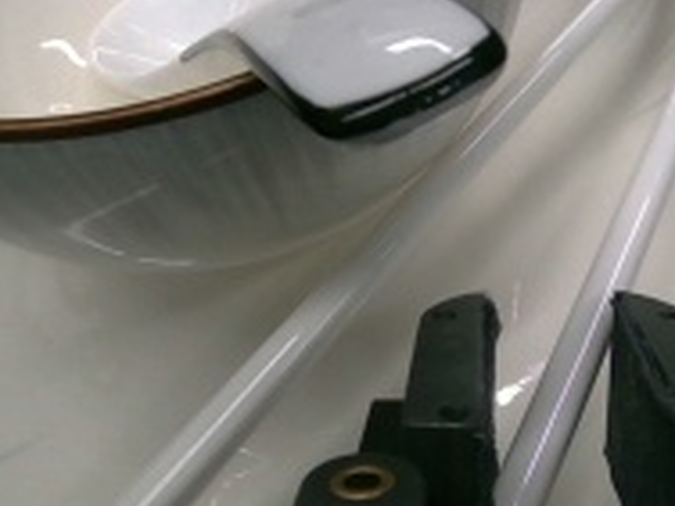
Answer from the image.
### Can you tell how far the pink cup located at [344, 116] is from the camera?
Not in this picture

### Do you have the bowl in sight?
Yes

